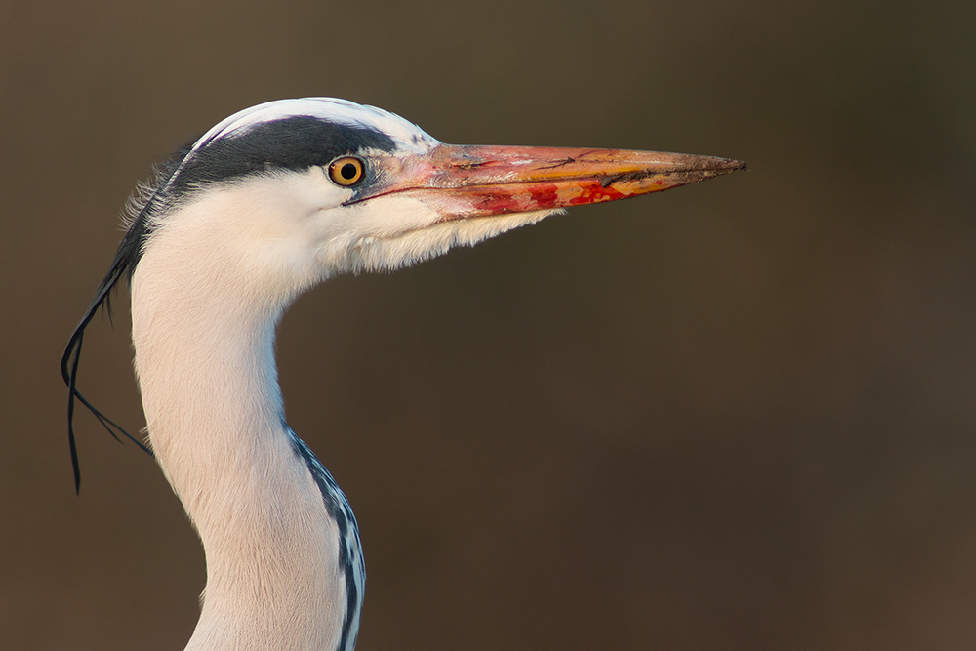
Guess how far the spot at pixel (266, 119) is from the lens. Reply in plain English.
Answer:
From the viewpoint of this photo, the spot at pixel (266, 119) is 16 in away.
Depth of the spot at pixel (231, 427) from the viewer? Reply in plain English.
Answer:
Along the camera's viewing axis, the spot at pixel (231, 427) is 15 in out.
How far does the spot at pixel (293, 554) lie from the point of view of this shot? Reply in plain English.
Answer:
The spot at pixel (293, 554) appears at a camera distance of 16 in.
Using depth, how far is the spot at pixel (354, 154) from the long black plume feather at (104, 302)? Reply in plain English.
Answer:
From the spot at pixel (354, 154) to the long black plume feather at (104, 302) it is 5 in.
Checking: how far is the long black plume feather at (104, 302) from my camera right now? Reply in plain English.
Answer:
The image puts the long black plume feather at (104, 302) at a depth of 18 in.
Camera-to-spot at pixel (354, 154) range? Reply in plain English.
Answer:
The image puts the spot at pixel (354, 154) at a depth of 16 in.
